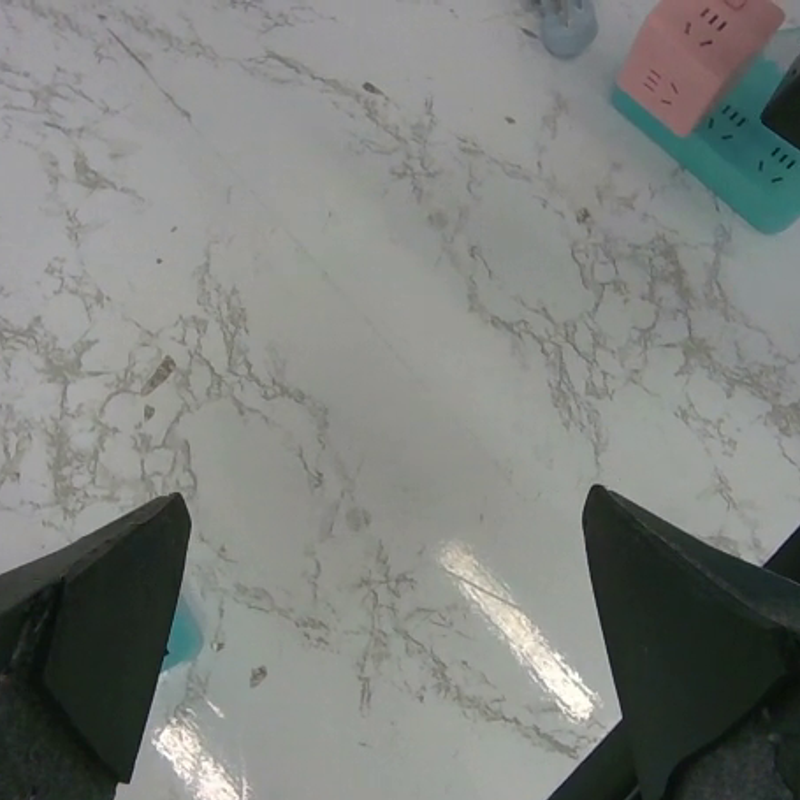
How far must you still advance to be level with the small teal block near x=762, y=176? Answer in a sentence.

The fingertips would come level with the small teal block near x=762, y=176 after a forward move of 31.7 centimeters.

State the distance between the gripper fingertips and the pink socket cube near x=695, y=44. Answer in a sentence.

Right now, the pink socket cube near x=695, y=44 is 37.5 centimeters from the gripper tips.

how far is the small teal block near x=762, y=176 off the gripper centerline, left or right? Answer in a sentence.

The lateral shift required before the jaws line up with the small teal block near x=762, y=176 is 23.8 centimeters to the right.

